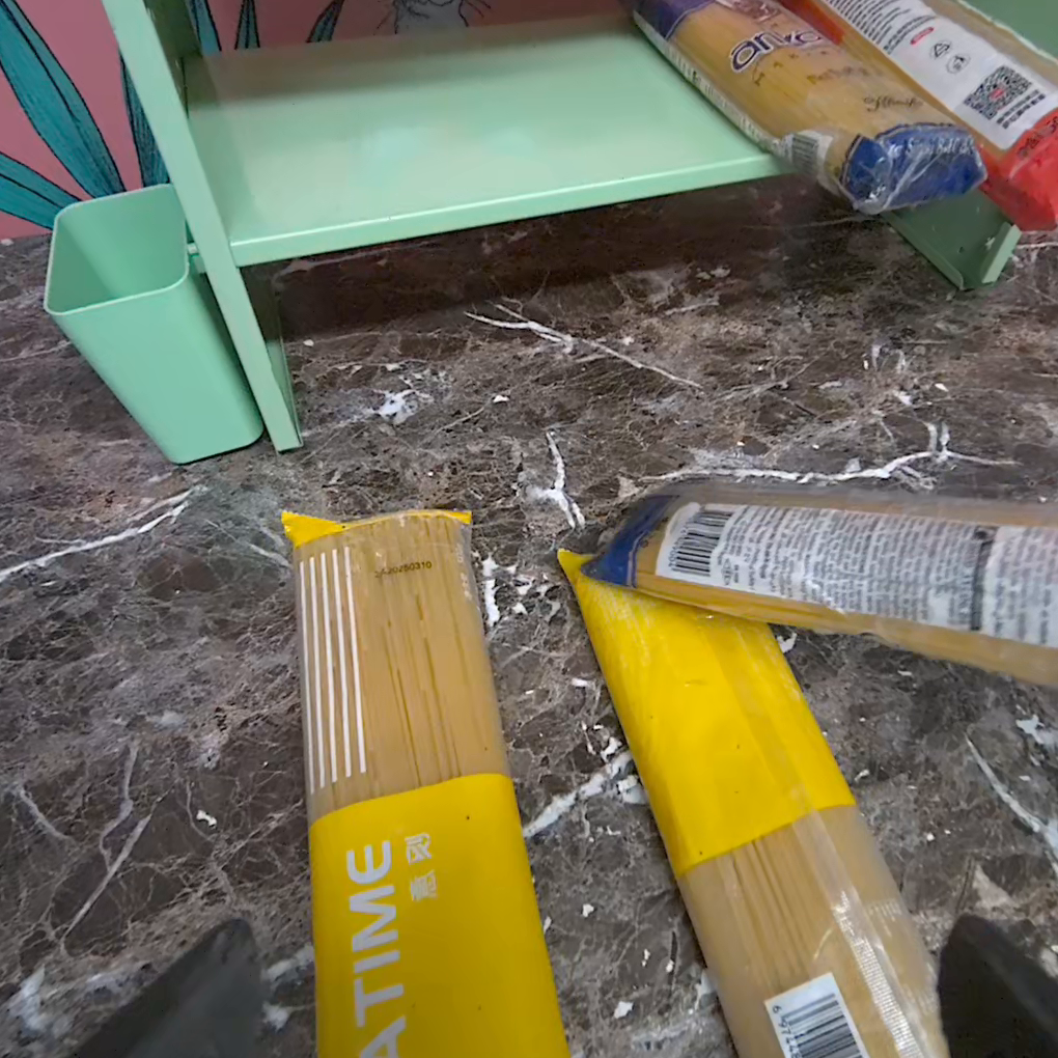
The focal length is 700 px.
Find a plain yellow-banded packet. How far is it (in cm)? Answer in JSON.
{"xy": [817, 963], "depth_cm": 23.7}
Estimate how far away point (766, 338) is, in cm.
48.4
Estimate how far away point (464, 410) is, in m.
0.43
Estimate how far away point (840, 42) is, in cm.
42.6
